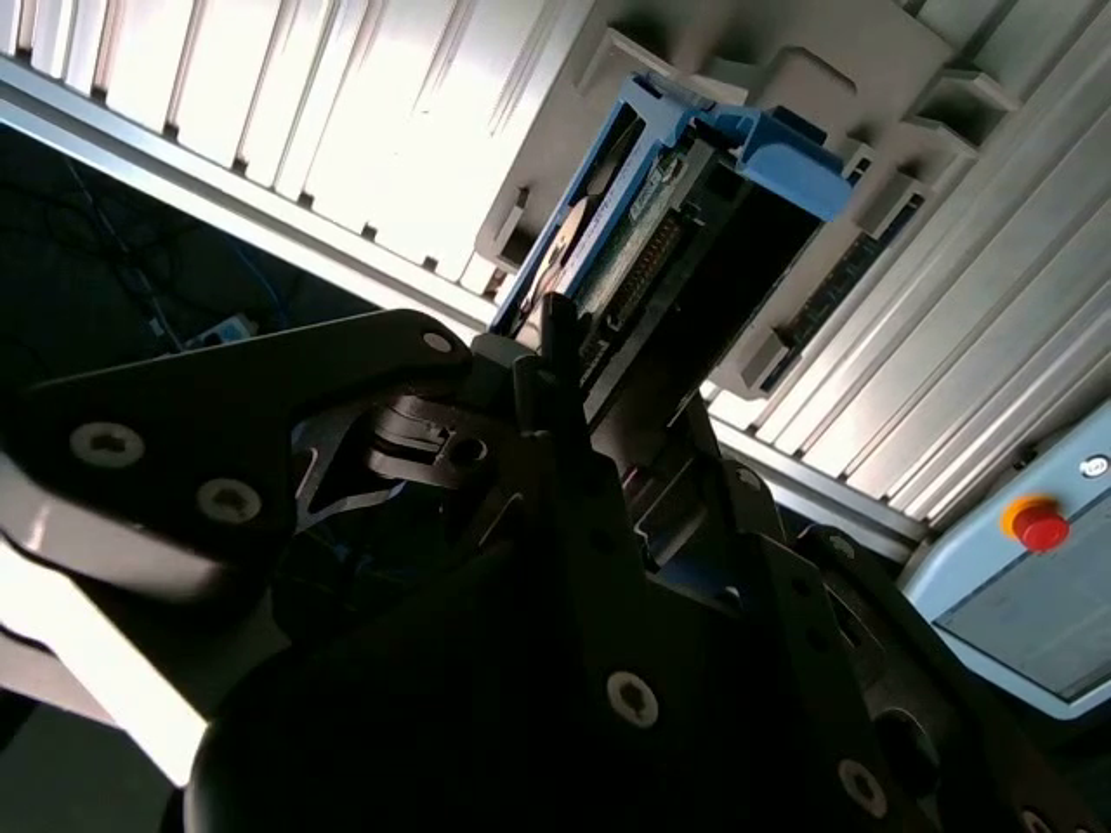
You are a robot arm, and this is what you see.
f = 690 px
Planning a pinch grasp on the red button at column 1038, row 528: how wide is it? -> ~3.0 cm
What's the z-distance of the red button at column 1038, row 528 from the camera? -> ~43.6 cm
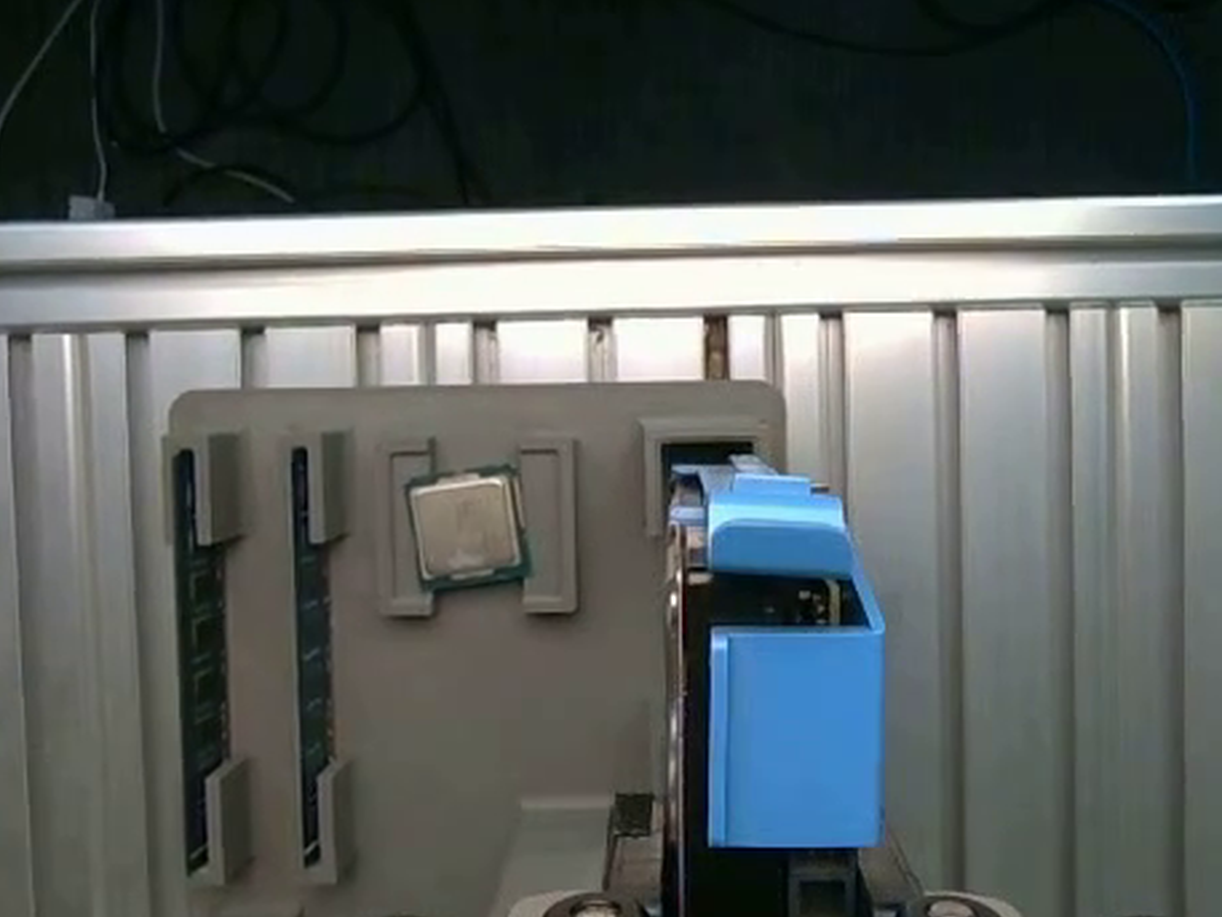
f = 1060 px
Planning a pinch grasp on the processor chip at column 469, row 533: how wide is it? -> ~3.5 cm
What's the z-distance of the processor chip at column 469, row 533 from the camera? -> ~34.5 cm
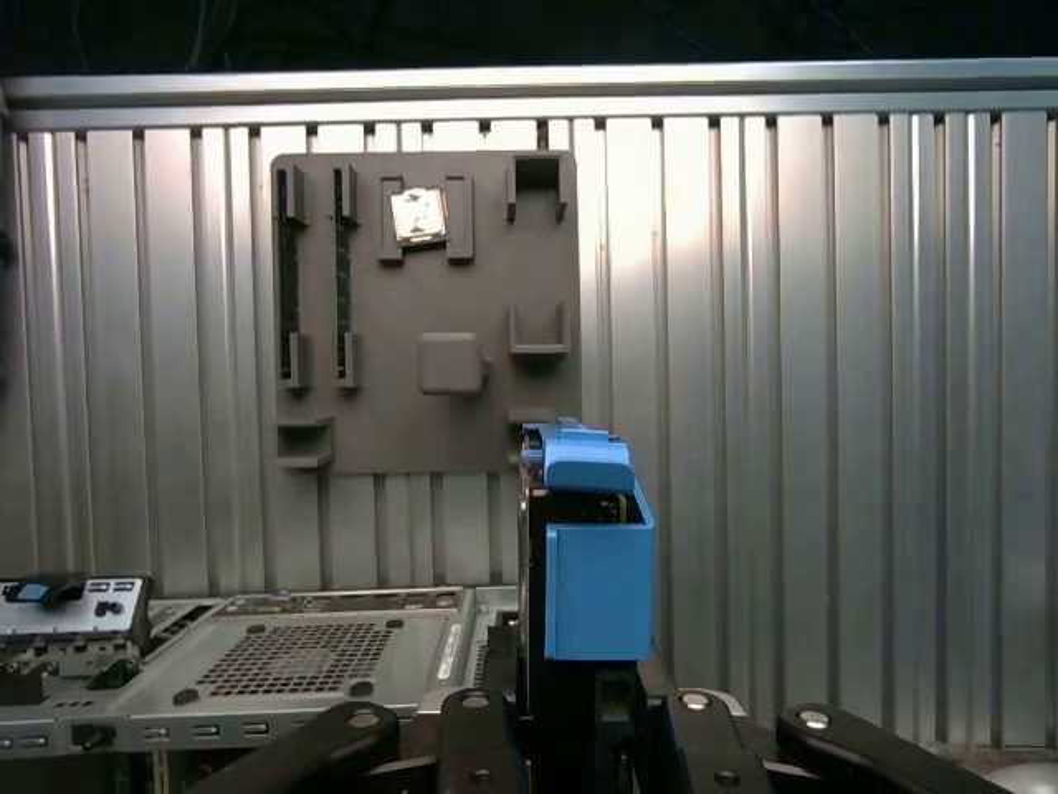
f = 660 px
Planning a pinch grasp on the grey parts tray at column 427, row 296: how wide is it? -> ~19.9 cm
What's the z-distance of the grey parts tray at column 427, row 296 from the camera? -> ~44.3 cm
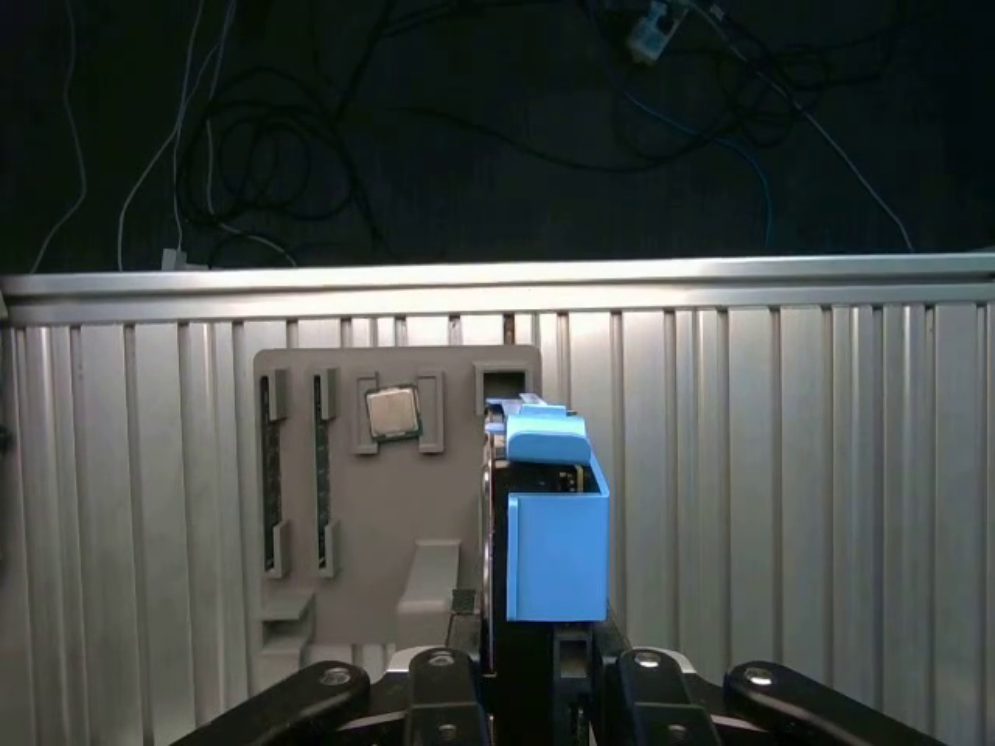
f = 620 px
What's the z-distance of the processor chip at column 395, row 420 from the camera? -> ~43.3 cm
